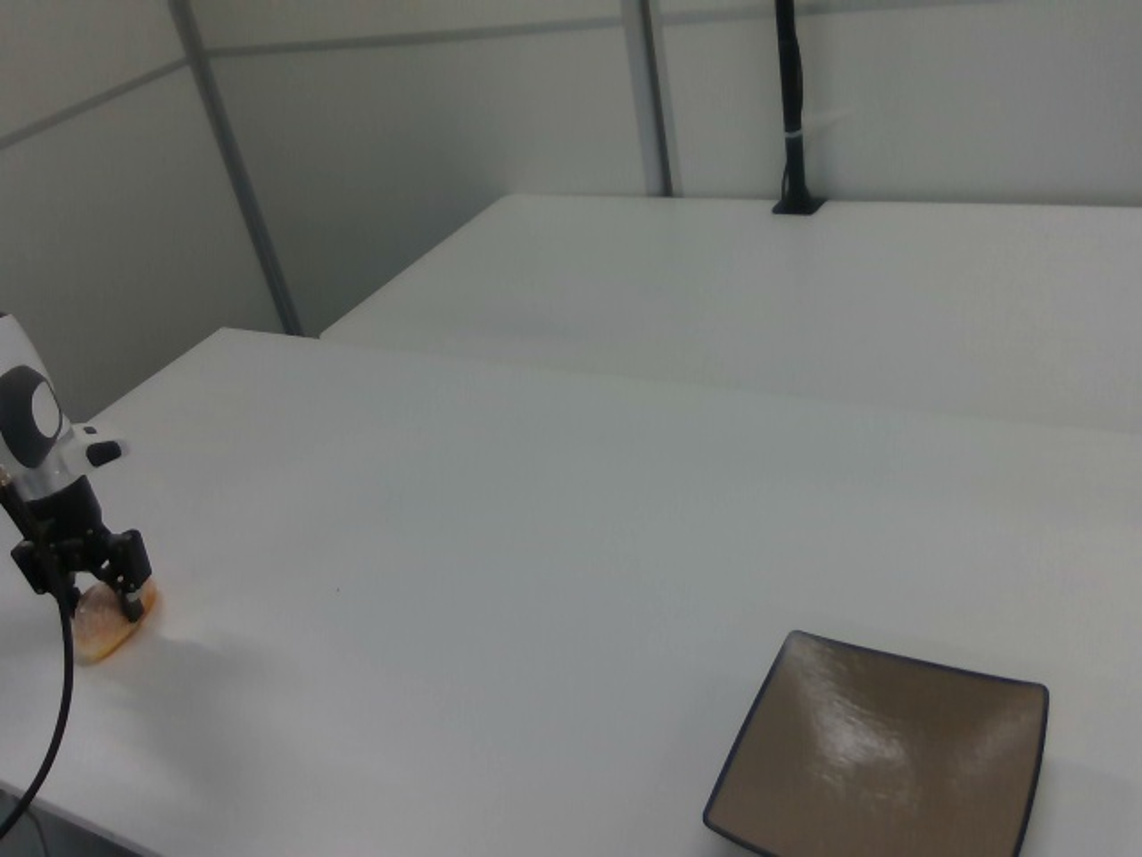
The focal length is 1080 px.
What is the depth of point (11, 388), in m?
0.961
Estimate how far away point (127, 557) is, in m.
1.121
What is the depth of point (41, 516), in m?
1.081
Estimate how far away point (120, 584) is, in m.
1.141
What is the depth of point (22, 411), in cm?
95.7
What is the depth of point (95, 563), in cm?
113.0
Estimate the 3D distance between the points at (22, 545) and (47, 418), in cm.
22.5
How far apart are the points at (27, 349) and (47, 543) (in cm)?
20.1
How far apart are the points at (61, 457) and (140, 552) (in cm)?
13.4
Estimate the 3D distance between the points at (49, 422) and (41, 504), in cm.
12.6
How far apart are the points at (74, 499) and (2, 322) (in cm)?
19.1
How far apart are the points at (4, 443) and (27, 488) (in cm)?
12.8
